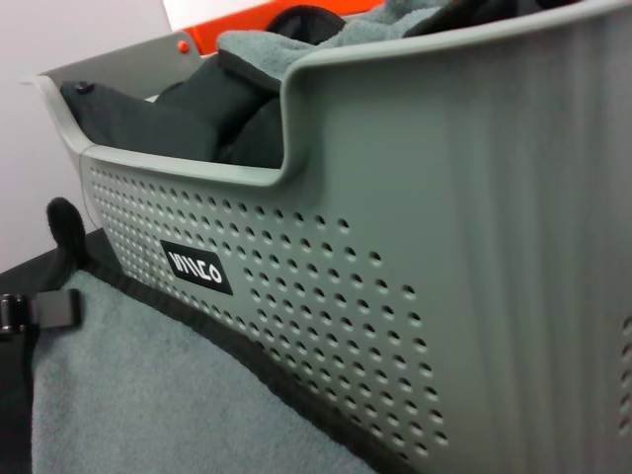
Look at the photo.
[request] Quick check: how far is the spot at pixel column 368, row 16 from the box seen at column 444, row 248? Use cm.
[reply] 20.7 cm
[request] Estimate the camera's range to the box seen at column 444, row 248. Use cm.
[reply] 16.1 cm
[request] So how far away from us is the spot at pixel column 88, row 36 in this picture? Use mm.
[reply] 654 mm
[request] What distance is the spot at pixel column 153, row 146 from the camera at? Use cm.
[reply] 28.2 cm
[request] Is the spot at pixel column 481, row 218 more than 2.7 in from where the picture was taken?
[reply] yes
